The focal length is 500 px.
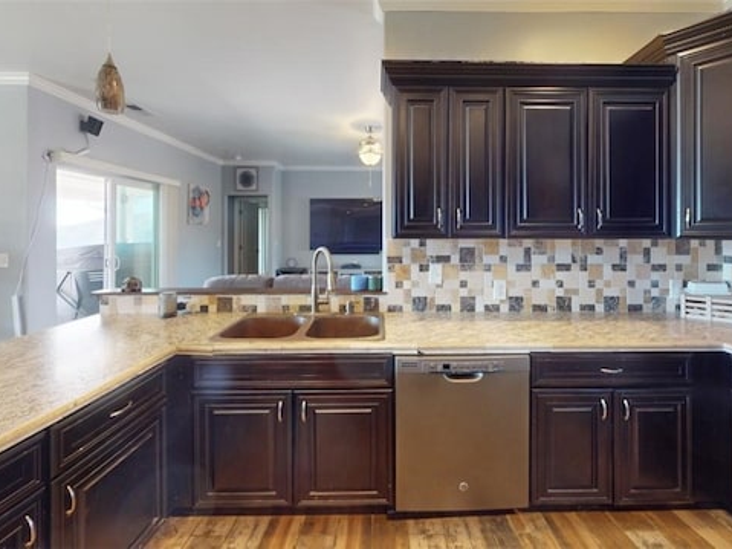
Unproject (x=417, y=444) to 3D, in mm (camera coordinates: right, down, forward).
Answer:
(237, 764, 2231)

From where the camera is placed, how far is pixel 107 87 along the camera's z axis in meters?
2.29

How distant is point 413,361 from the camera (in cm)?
222

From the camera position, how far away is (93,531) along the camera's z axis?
164 centimetres

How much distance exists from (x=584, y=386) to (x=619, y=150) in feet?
4.15

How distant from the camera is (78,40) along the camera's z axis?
3411 millimetres

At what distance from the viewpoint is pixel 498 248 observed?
298 cm

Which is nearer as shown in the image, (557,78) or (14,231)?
(557,78)

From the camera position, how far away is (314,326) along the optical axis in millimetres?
2878

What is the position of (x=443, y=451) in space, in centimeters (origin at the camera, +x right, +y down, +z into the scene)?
(35, 80, 223)

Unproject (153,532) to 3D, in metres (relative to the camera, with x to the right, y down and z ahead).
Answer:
(-0.91, 1.11, 2.17)

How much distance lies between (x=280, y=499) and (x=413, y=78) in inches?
85.0

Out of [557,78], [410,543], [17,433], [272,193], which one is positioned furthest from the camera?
[272,193]

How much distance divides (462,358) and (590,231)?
106 cm

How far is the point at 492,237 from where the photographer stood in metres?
2.63

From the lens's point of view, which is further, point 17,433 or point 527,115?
point 527,115

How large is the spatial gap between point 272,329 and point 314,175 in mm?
6622

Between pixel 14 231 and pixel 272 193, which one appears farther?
pixel 272 193

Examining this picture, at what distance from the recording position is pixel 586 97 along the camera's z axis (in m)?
2.58

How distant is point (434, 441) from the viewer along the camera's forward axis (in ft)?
7.30

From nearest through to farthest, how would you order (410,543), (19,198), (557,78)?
(410,543) < (557,78) < (19,198)

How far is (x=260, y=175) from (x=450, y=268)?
6368mm

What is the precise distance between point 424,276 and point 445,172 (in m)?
0.68
